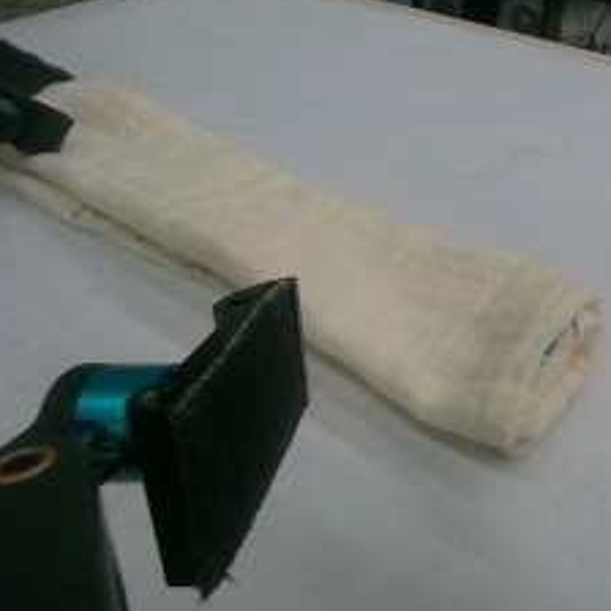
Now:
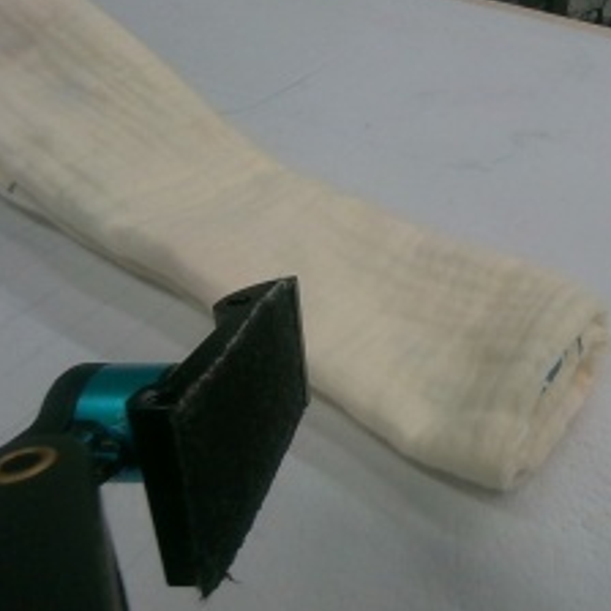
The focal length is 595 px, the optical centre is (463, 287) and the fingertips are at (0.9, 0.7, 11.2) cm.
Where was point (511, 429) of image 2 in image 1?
[513, 394]
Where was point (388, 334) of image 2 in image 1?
[405, 317]
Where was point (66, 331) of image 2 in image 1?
[121, 316]
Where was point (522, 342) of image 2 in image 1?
[523, 324]
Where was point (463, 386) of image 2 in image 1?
[471, 362]
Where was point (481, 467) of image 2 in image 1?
[486, 428]
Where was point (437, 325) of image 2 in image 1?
[449, 311]
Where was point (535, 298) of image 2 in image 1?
[536, 288]
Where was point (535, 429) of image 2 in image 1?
[535, 399]
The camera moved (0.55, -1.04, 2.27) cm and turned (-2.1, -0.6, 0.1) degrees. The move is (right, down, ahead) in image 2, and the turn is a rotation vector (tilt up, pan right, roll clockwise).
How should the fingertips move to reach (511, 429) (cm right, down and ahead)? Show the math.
Same point in image 1: (513, 394)
Lens distortion: small
Without the rotation = (513, 394) rotated by (2.1, 0.6, -0.1) degrees = (519, 372)
Parallax in y = 372 - 429 = -57 px
Pixels from centre = 372 - 287 = 85 px
Depth = (focal length * move down - pixels from centre * move ahead) / parallax = (595 * (-1.04) - 85 * 2.27) / (-57) = (-618.8 - 192.95) / (-57) = -811.75 / (-57) = 14.2 cm
Right of the camera = (x - centre x) * depth / focal length = (511 - 463) * 14.2 / 595 = 1.1 cm
Down from the camera = (y - centre y) * depth / focal length = (429 - 287) * 14.2 / 595 = 3.4 cm
From the fingertips = (right, down, depth) - fingertips = (1.1, 3.4, 14.2) - (0.9, 0.7, 11.2) = (0.2, 2.7, 3.0) cm
Would closing now pinch that exact spot? no
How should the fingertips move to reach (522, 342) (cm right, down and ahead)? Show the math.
Same point in image 1: (523, 324)
Lens distortion: small
Without the rotation = (523, 324) rotated by (2.1, 0.6, -0.1) degrees = (529, 302)
Parallax in y = 302 - 342 = -40 px
Pixels from centre = 302 - 287 = 15 px
Depth = (focal length * move down - pixels from centre * move ahead) / parallax = (595 * (-1.04) - 15 * 2.27) / (-40) = (-618.8 - 34.05) / (-40) = -652.85 / (-40) = 16.3 cm
Right of the camera = (x - centre x) * depth / focal length = (522 - 463) * 16.3 / 595 = 1.6 cm
Down from the camera = (y - centre y) * depth / focal length = (342 - 287) * 16.3 / 595 = 1.5 cm
From the fingertips = (right, down, depth) - fingertips = (1.6, 1.5, 16.3) - (0.9, 0.7, 11.2) = (0.7, 0.8, 5.1) cm
Would closing now pinch that exact spot? no
